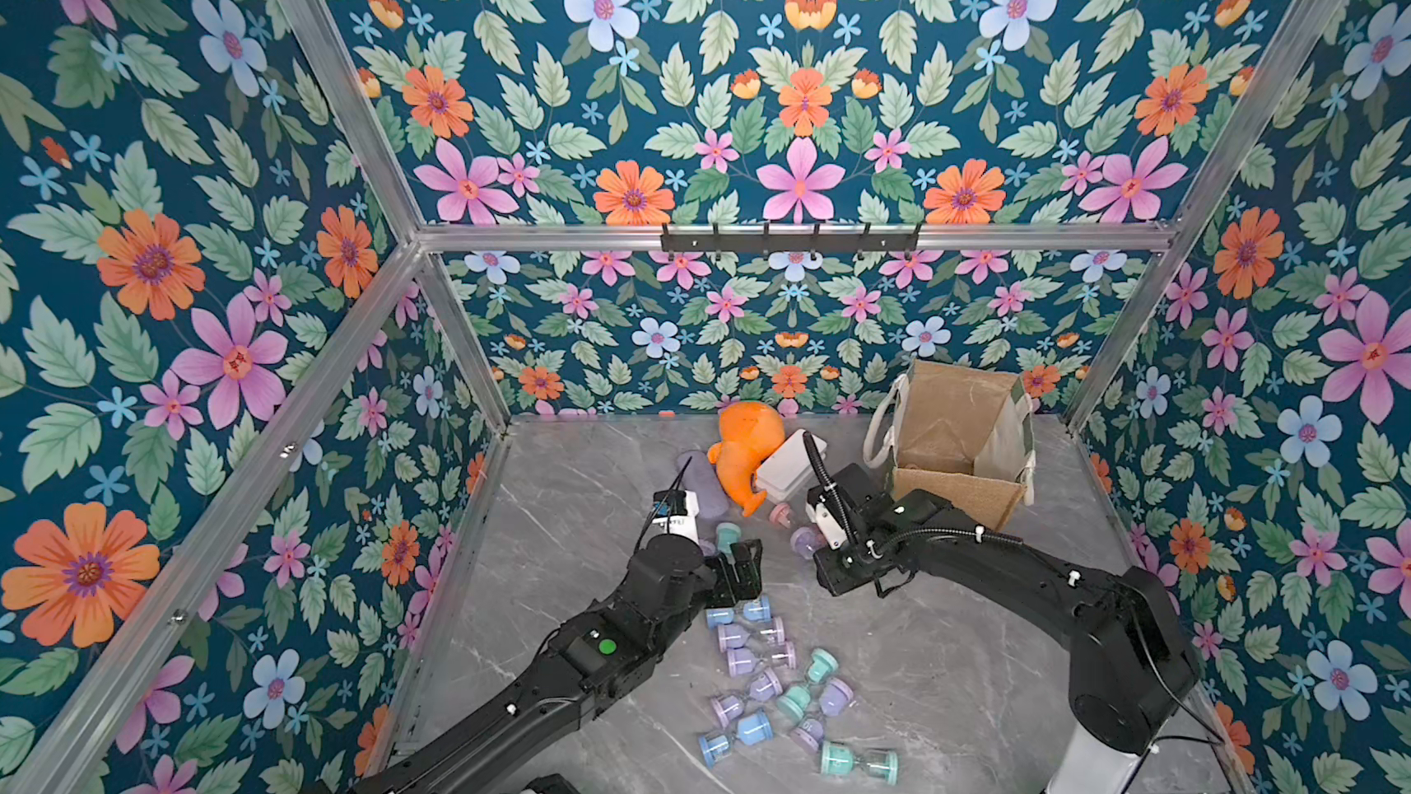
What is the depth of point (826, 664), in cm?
87.9
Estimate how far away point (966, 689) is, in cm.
88.3
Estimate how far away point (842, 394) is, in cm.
122.5
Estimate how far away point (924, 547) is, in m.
0.607
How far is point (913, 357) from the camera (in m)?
1.148
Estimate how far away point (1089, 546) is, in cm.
105.1
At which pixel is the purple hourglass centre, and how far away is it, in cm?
(728, 707), 83.2 cm
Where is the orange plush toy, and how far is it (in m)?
(750, 432), 1.103 m
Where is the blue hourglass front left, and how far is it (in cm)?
(704, 740), 80.9 cm
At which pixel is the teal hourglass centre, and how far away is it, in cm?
(823, 663), 88.3 cm
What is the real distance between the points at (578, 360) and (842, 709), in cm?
78.1
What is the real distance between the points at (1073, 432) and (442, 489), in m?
1.244
